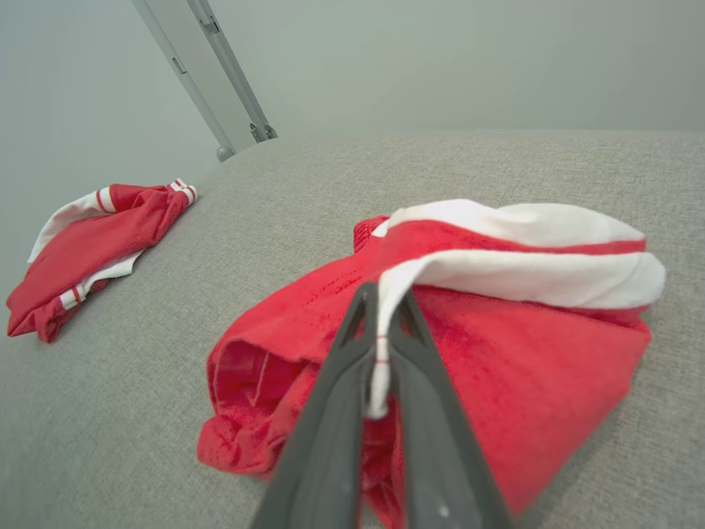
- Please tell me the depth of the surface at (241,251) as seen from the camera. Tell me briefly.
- Depth: 30.8 centimetres.
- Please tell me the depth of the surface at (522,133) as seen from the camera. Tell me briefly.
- Depth: 32.0 centimetres.
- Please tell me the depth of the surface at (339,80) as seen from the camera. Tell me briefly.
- Depth: 76.3 centimetres.
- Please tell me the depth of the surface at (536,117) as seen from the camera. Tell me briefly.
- Depth: 57.3 centimetres.
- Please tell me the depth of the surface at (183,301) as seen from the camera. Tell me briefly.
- Depth: 29.0 centimetres.
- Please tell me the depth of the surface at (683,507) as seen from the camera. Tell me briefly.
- Depth: 10.7 centimetres.
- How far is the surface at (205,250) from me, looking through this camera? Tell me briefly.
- Its depth is about 33.4 centimetres.
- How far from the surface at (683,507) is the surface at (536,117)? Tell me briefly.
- Roughly 59.3 centimetres.
